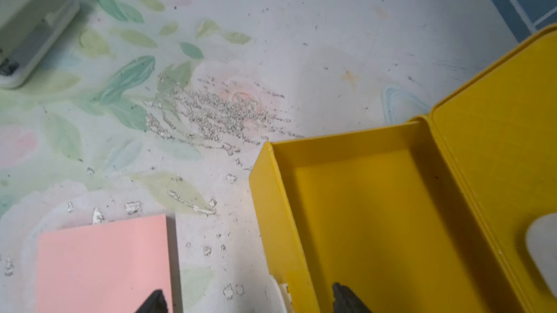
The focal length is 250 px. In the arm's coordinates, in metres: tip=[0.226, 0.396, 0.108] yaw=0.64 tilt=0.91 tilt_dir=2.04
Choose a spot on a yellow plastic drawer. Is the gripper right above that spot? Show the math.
Yellow plastic drawer: pixel (365, 218)
Going straight down, the gripper lands at: (217, 288)
Error right in the picture: about 0.125 m
Error up in the picture: about 0.050 m
Picture right, in the arm's axes = (cos(yaw), sin(yaw)) = (cos(0.64), sin(0.64)) = (0.802, 0.597)
Picture up, in the arm's axes = (-sin(yaw), cos(yaw)) = (-0.597, 0.802)
Move = error right * picture right + error up * picture up = 0.125 * (0.802, 0.597) + 0.050 * (-0.597, 0.802) = (0.070, 0.115) m
New position = tip + move = (0.226, 0.396) + (0.070, 0.115) = (0.296, 0.511) m
Distance to move = sqrt(0.070^2 + 0.115^2) = 0.135 m
Lined up (within 0.02 m)? 0.135 >= 0.02, so no
